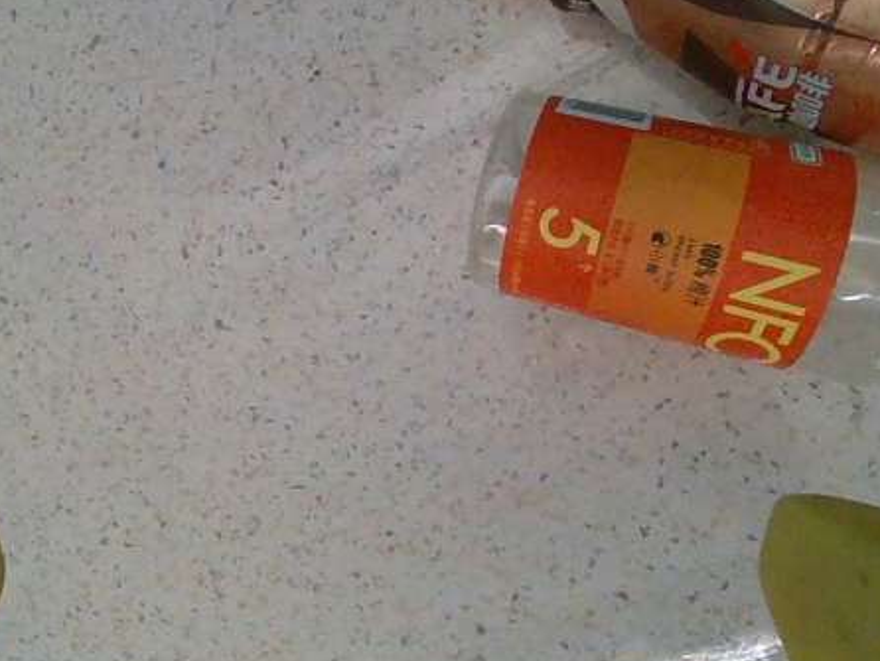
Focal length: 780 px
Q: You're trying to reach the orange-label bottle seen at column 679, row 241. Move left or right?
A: Right.
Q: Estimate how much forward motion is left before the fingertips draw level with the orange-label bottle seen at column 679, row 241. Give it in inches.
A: Close to 3.8 in.
